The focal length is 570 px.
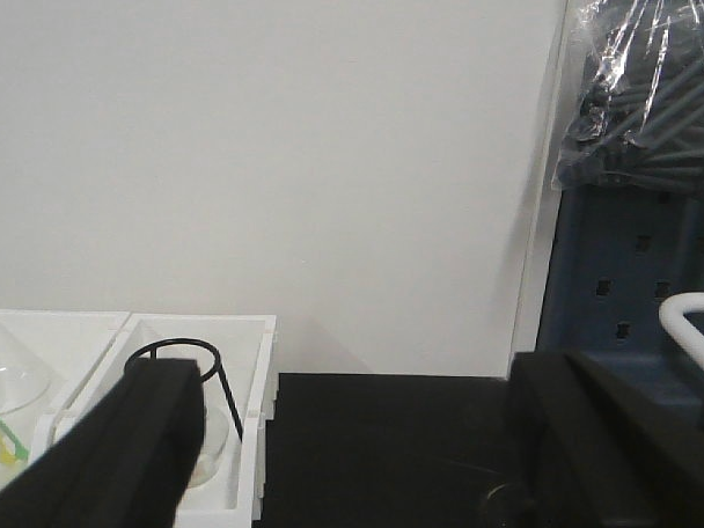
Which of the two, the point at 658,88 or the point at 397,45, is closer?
the point at 658,88

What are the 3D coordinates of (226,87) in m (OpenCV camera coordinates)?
(-0.133, -0.188, 0.602)

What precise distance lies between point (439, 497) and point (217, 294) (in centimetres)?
33.7

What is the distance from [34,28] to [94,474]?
636 millimetres

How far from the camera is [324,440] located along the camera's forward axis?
0.620 meters

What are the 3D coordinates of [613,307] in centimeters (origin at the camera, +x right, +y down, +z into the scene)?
(30.8, 5.1, 67.6)

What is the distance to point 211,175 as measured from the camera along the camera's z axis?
25.06 inches

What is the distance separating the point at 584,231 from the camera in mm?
637

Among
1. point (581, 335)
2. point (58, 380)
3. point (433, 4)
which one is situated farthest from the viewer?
point (581, 335)

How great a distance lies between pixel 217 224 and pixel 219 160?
0.245 ft

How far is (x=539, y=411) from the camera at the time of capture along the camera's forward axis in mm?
94

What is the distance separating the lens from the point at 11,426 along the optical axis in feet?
1.687

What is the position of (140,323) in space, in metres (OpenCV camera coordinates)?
(-0.224, 0.063, 0.614)

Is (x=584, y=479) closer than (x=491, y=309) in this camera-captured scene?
Yes

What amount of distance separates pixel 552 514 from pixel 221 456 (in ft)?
1.684

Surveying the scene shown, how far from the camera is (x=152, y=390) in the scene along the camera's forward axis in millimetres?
98

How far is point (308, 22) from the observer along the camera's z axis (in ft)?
1.900

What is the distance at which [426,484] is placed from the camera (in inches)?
22.33

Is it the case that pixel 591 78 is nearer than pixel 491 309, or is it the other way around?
pixel 591 78

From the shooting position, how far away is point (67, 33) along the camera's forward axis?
580 mm

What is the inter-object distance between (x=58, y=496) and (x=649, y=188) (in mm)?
600

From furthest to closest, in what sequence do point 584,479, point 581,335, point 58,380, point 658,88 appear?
point 581,335
point 58,380
point 658,88
point 584,479

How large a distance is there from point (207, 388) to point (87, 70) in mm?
353
